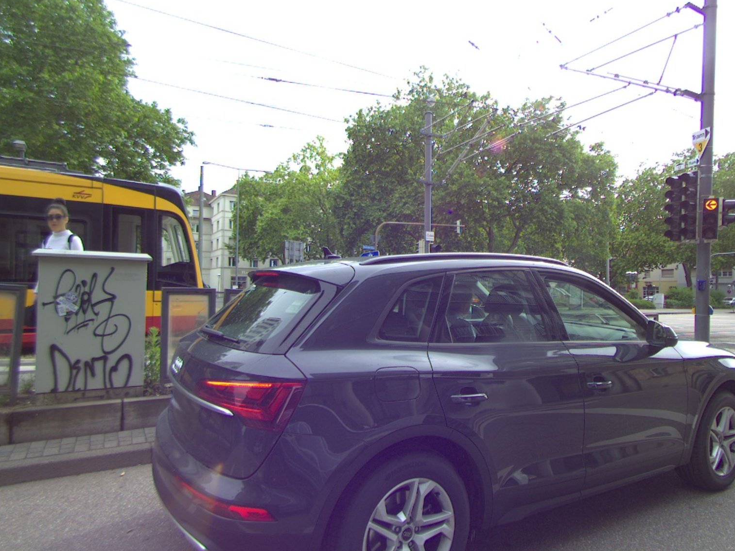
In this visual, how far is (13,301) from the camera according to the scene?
3928mm

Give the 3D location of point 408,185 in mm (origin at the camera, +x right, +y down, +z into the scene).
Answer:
(3735, -7756, 43092)

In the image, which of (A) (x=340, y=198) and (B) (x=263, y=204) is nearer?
(A) (x=340, y=198)

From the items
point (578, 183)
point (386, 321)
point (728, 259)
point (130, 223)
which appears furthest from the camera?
point (728, 259)

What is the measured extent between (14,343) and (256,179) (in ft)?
212

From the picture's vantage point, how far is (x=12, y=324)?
13.0ft

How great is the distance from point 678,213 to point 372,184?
125 ft

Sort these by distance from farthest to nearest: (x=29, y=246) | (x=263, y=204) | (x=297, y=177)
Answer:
1. (x=263, y=204)
2. (x=297, y=177)
3. (x=29, y=246)

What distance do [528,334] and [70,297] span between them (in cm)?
368

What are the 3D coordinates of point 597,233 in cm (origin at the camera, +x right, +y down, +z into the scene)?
(2066, -359, 4222)

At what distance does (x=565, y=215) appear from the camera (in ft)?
120

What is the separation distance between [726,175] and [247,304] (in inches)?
2864

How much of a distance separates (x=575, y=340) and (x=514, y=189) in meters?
35.7

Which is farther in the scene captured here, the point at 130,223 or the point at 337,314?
the point at 130,223

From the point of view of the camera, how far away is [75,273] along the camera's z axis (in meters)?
4.15

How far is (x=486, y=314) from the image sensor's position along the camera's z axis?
305 cm

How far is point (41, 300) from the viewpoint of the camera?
4094mm

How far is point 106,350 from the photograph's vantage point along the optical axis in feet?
13.9

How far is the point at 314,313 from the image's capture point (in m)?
2.14

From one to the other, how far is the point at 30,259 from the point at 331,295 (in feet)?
9.92

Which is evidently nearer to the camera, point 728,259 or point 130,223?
point 130,223

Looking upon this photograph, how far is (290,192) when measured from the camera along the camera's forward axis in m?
60.1

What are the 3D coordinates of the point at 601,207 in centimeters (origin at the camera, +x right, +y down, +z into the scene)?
(2133, -596, 4283)
